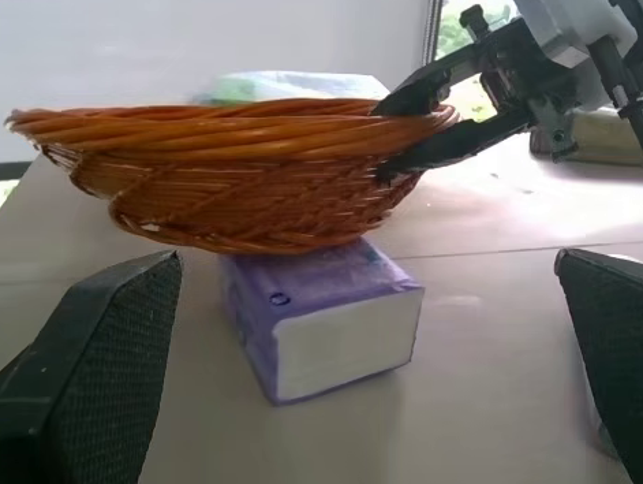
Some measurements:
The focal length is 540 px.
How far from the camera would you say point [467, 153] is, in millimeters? I'd say 279 millimeters.
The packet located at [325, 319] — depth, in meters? Looks like 0.272 meters.
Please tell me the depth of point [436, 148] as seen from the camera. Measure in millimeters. I'd estimate 276 millimeters.
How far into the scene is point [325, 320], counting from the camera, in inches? The depth is 10.7 inches.
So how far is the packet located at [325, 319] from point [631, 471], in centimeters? It's about 19.9 centimeters.
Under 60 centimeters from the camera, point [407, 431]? yes
